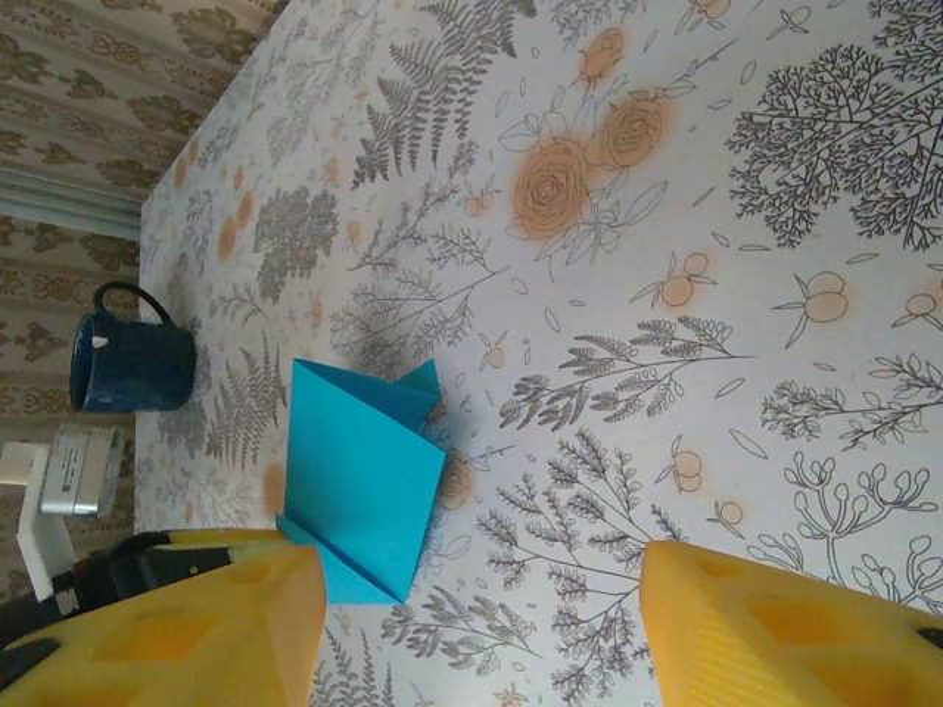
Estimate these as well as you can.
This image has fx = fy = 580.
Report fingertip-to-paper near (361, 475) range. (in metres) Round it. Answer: 0.20 metres
